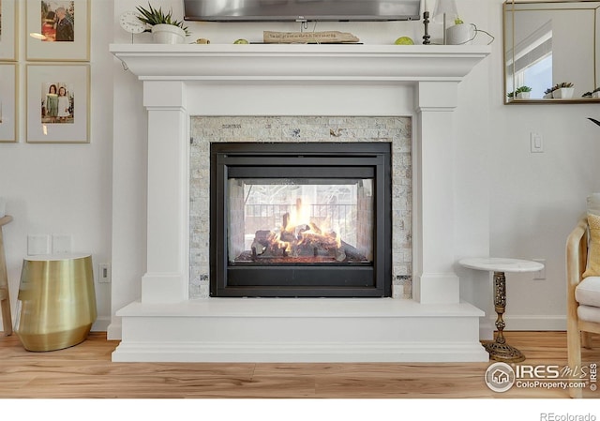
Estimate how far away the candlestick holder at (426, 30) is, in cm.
212.1
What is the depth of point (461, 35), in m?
2.088
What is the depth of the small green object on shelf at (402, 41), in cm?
209.4
